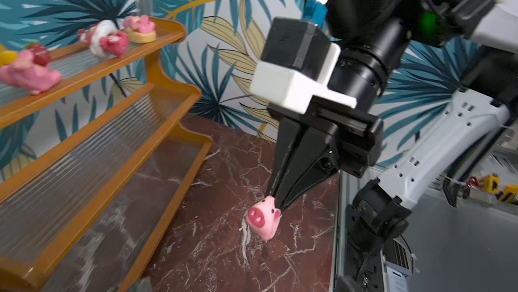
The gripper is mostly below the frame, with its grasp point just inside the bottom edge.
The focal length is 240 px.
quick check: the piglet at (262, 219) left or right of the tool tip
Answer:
I'm going with right.
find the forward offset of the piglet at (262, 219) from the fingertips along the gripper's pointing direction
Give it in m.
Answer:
Around 0.089 metres forward.
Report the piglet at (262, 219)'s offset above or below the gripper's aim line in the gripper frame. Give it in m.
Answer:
It's 0.045 metres down.
